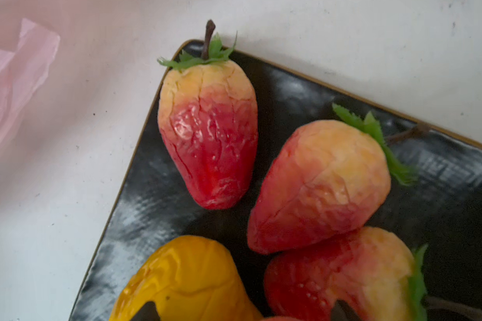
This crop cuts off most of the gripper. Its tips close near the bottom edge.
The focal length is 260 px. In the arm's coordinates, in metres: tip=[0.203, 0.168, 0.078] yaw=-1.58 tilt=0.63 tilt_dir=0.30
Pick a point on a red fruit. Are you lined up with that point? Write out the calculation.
Red fruit: pixel (326, 184)
Spot straight below the gripper: (260, 279)
Gap right in the picture ≈ 0.032 m
Gap up in the picture ≈ 0.044 m
Picture right, in the arm's axes = (cos(yaw), sin(yaw)) = (cos(-1.58), sin(-1.58)) = (-0.009, -1.000)
Picture up, in the arm's axes = (-sin(yaw), cos(yaw)) = (1.000, -0.009)
Move = gap right × picture right + gap up × picture up = 0.032 × (-0.009, -1.000) + 0.044 × (1.000, -0.009) = (0.044, -0.032) m
New position = tip + move = (0.203, 0.168) + (0.044, -0.032) = (0.247, 0.136) m
Length of the move = √(0.044² + (-0.032)²) = 0.054 m
Lined up (within 0.02 m)? 0.054 ≥ 0.02, so no
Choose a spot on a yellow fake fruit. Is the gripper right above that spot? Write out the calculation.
Yellow fake fruit: pixel (188, 278)
Spot straight below the gripper: (260, 279)
Gap right in the picture ≈ -0.024 m
Gap up in the picture ≈ 0.009 m
Picture right, in the arm's axes = (cos(yaw), sin(yaw)) = (cos(-1.58), sin(-1.58)) = (-0.009, -1.000)
Picture up, in the arm's axes = (-sin(yaw), cos(yaw)) = (1.000, -0.009)
Move = gap right × picture right + gap up × picture up = -0.024 × (-0.009, -1.000) + 0.009 × (1.000, -0.009) = (0.009, 0.024) m
New position = tip + move = (0.203, 0.168) + (0.009, 0.024) = (0.212, 0.192) m
Length of the move = √(0.009² + 0.024²) = 0.026 m
Lined up (within 0.02 m)? 0.026 ≥ 0.02, so no
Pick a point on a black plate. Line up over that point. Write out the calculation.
Black plate: pixel (466, 208)
Spot straight below the gripper: (260, 279)
Gap right in the picture ≈ 0.101 m
Gap up in the picture ≈ 0.035 m
Picture right, in the arm's axes = (cos(yaw), sin(yaw)) = (cos(-1.58), sin(-1.58)) = (-0.009, -1.000)
Picture up, in the arm's axes = (-sin(yaw), cos(yaw)) = (1.000, -0.009)
Move = gap right × picture right + gap up × picture up = 0.101 × (-0.009, -1.000) + 0.035 × (1.000, -0.009) = (0.034, -0.101) m
New position = tip + move = (0.203, 0.168) + (0.034, -0.101) = (0.237, 0.067) m
Length of the move = √(0.034² + (-0.101)²) = 0.107 m
Lined up before the move (within 0.02 m)? 0.107 ≥ 0.02, so no
